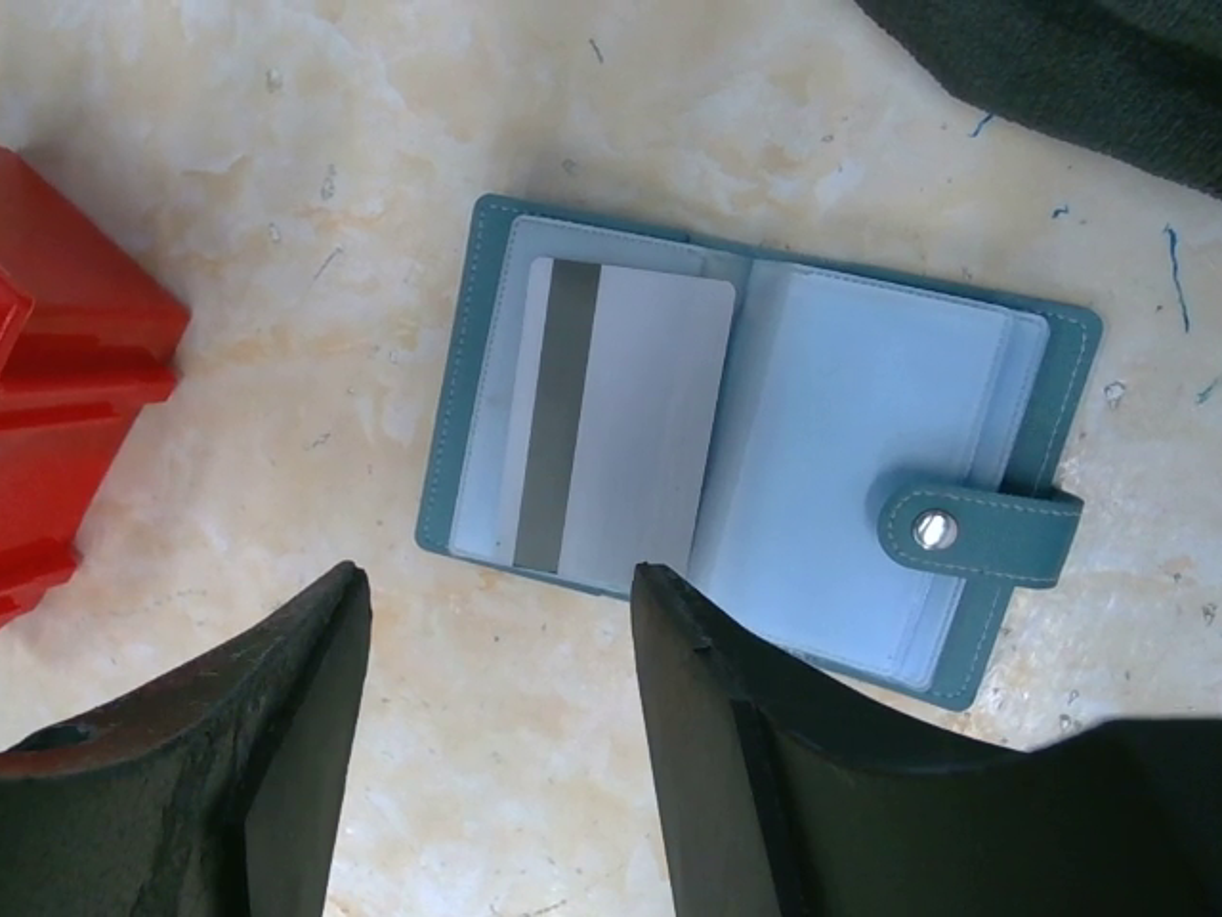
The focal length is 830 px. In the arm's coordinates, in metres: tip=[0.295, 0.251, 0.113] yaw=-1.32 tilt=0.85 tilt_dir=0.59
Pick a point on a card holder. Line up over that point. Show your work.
Card holder: at (993, 358)
Spot straight below the gripper: (615, 515)
Error right in the image ≈ 0.090 m
Error up in the image ≈ 0.043 m
Image right, in the arm's axes = (cos(yaw), sin(yaw)) = (cos(-1.32), sin(-1.32)) = (0.248, -0.969)
Image up, in the arm's axes = (-sin(yaw), cos(yaw)) = (0.969, 0.248)
Move = error right × image right + error up × image up = 0.090 × (0.248, -0.969) + 0.043 × (0.969, 0.248) = (0.064, -0.077) m
Goal = tip + move = (0.295, 0.251) + (0.064, -0.077) = (0.359, 0.174) m
Distance to move = √(0.064² + (-0.077)²) = 0.100 m
Already lined up (within 0.02 m)? 0.100 ≥ 0.02, so no
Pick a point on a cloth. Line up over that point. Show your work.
Cloth: at (1180, 85)
Spot straight below the gripper: (615, 515)
Error right in the image ≈ 0.112 m
Error up in the image ≈ 0.089 m
Image right, in the arm's axes = (cos(yaw), sin(yaw)) = (cos(-1.32), sin(-1.32)) = (0.248, -0.969)
Image up, in the arm's axes = (-sin(yaw), cos(yaw)) = (0.969, 0.248)
Move = error right × image right + error up × image up = 0.112 × (0.248, -0.969) + 0.089 × (0.969, 0.248) = (0.114, -0.086) m
Goal = tip + move = (0.295, 0.251) + (0.114, -0.086) = (0.409, 0.165) m
Distance to move = √(0.114² + (-0.086)²) = 0.143 m
Already lined up (within 0.02 m)? 0.143 ≥ 0.02, so no
